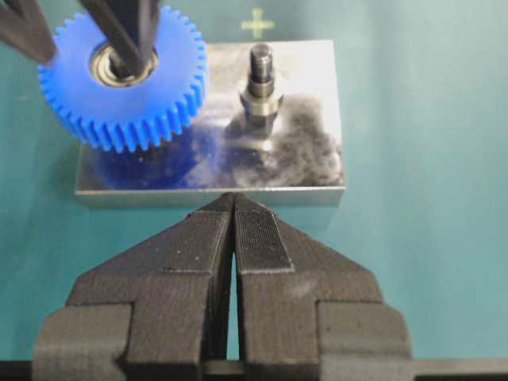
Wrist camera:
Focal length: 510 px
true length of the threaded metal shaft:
0.7 inches
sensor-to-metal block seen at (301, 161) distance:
10.9 inches
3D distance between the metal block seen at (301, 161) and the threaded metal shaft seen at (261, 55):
2.6 inches
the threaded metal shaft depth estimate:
9.5 inches
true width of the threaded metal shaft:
0.4 inches
